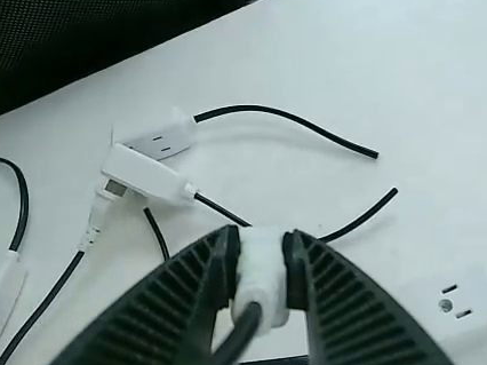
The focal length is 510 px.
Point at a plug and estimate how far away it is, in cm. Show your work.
Location: (261, 285)
Opposite edges: (236, 282), (286, 280)
Apparent size = sqrt((286 - 236)^2 + (282 - 280)^2) = 50 px
True size ≈ 1.2 cm
Distance from the camera = focal length * true size / apparent size = 510 * 1.2 / 50 = 12.2 cm
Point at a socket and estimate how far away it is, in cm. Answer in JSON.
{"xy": [466, 309], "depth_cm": 22.5}
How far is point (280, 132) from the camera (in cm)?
33.7
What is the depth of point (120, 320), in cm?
9.6
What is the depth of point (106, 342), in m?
0.090
